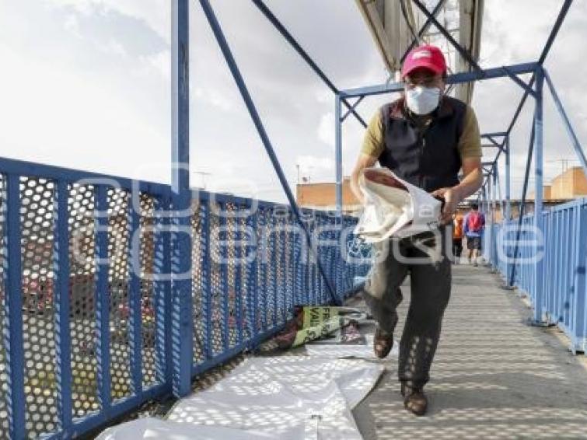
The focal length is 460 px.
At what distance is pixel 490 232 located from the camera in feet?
39.4

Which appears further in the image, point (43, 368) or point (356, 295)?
point (356, 295)

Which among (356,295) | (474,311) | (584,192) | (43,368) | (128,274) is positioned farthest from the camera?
(584,192)

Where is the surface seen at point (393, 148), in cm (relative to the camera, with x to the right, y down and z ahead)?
(57, -40, 259)

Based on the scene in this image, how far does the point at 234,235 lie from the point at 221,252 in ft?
0.67

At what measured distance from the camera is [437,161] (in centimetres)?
249

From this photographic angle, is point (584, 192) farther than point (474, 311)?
Yes

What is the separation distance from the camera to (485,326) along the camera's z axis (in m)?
4.49

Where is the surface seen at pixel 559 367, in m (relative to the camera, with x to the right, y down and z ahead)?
(1.85, 1.03, 3.19)

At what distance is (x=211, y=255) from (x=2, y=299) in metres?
1.52

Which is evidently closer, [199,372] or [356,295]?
[199,372]

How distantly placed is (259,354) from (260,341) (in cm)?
28

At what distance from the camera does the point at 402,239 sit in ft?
8.35

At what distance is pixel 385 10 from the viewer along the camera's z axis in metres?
5.82

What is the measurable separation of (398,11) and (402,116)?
4158mm

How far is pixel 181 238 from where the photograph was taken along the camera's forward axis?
103 inches

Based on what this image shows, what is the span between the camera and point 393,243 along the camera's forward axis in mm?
2580

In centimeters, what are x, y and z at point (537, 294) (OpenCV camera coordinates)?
(250, 76, 468)

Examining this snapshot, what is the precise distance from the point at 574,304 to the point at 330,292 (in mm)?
2574

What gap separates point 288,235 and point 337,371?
1.65m

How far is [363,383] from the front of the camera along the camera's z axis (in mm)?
2804

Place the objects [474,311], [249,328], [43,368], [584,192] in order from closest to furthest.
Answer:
[43,368] < [249,328] < [474,311] < [584,192]

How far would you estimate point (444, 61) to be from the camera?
2.48 meters
